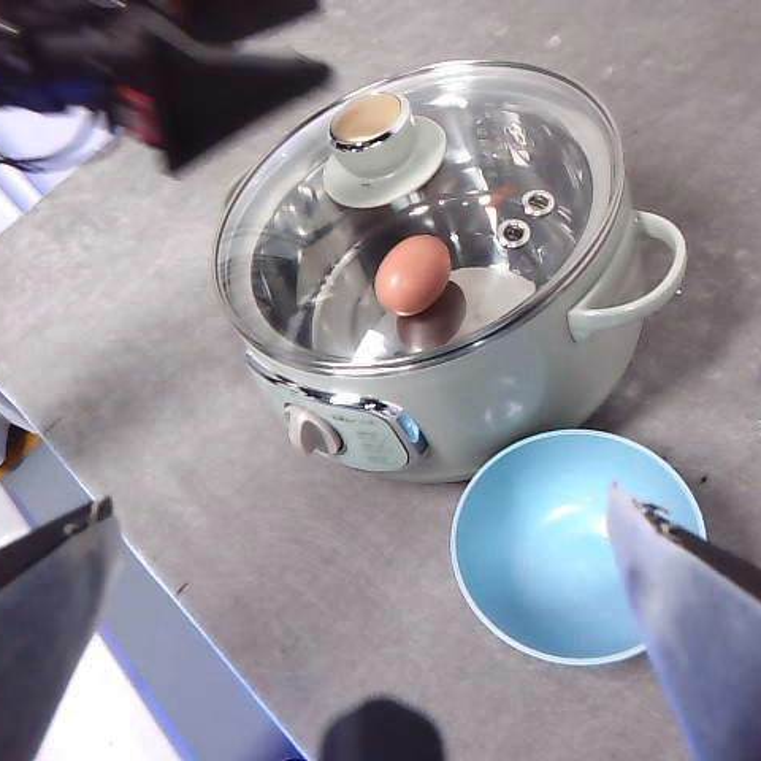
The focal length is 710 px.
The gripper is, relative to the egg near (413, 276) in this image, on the left.
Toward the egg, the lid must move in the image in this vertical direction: down.
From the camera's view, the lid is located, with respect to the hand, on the right.
